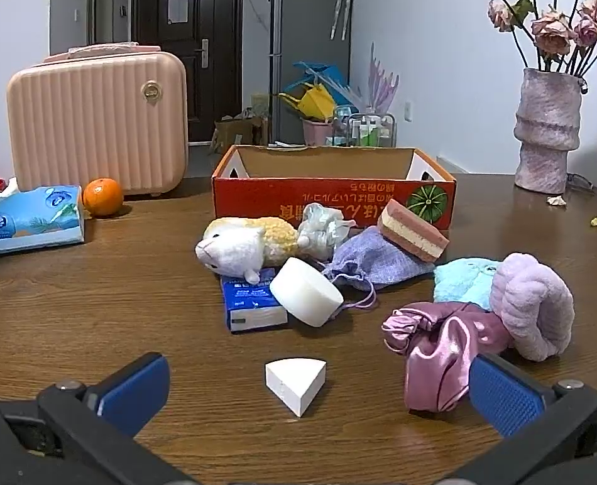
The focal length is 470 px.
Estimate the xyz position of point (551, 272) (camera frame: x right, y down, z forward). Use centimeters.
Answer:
(19.0, 2.3, 31.8)

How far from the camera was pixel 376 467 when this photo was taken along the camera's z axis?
0.27 metres

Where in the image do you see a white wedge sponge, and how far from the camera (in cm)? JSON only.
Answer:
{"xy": [296, 384], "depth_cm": 31.2}

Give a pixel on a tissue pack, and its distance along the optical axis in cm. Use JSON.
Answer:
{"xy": [34, 218], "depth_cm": 53.9}

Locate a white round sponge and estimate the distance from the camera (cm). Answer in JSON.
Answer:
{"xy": [306, 291], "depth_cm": 38.3}

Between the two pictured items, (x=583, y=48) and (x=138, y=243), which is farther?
(x=583, y=48)

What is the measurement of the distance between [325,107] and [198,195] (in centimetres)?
221.7

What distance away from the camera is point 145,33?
14.594 feet

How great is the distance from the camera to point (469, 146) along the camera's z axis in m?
1.58

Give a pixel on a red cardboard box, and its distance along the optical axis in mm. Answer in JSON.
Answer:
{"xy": [333, 192], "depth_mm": 612}

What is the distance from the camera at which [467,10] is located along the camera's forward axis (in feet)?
4.82

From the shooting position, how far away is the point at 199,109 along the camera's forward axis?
16.004 feet

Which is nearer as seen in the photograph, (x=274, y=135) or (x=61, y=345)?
(x=61, y=345)

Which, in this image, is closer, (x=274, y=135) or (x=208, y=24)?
(x=274, y=135)

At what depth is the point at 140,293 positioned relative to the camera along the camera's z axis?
465mm

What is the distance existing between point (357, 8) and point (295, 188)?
273.8 cm

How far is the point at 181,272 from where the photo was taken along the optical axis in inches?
20.19

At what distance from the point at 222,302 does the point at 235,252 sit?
0.07m

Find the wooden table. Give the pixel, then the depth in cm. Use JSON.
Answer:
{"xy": [72, 299], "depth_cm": 44.7}

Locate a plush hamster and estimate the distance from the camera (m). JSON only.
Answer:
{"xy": [242, 245], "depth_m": 0.419}

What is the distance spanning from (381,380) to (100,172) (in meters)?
0.58

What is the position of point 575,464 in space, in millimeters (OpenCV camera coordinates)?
(43, 35, 59)

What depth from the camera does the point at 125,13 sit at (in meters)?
4.15
